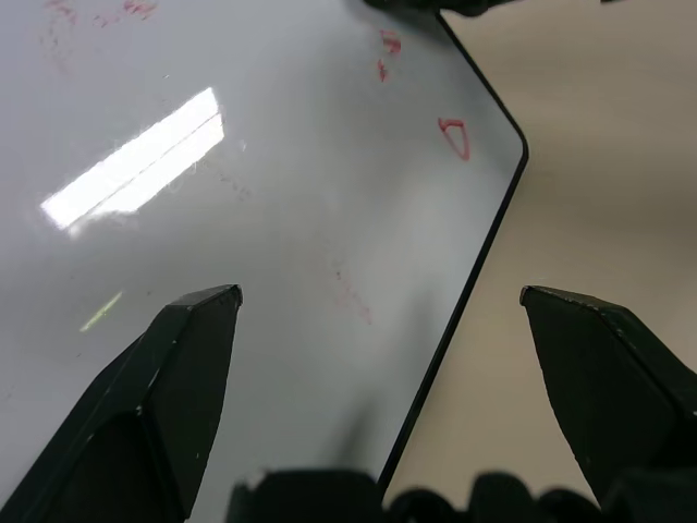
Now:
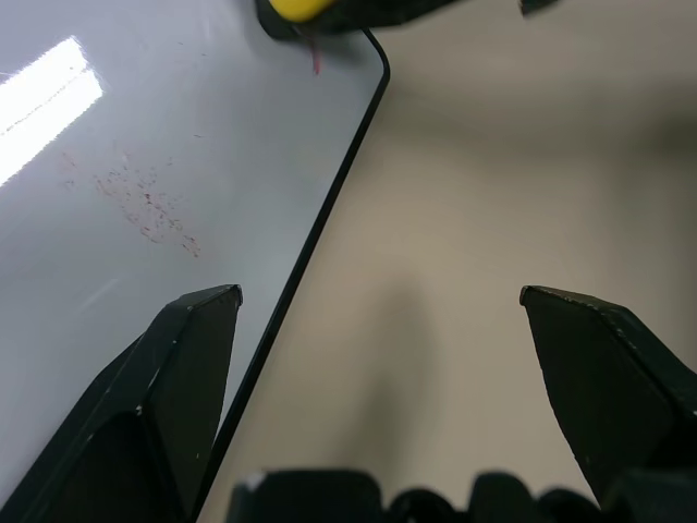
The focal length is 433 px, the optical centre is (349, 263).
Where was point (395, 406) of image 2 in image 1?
hidden
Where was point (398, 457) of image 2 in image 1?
out of view
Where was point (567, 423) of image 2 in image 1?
on the gripper
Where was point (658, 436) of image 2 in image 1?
on the gripper
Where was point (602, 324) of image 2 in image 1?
on the gripper
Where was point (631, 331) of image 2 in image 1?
on the gripper
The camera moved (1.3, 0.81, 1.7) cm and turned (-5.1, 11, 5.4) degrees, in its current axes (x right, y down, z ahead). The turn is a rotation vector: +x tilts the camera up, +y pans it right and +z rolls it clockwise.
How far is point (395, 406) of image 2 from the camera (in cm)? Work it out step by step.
Same point in image 1: hidden, so can't triangulate
Depth ≈ 15.6 cm
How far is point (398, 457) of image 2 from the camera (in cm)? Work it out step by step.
Same point in image 1: out of view, so can't triangulate
Depth ≈ 14.9 cm
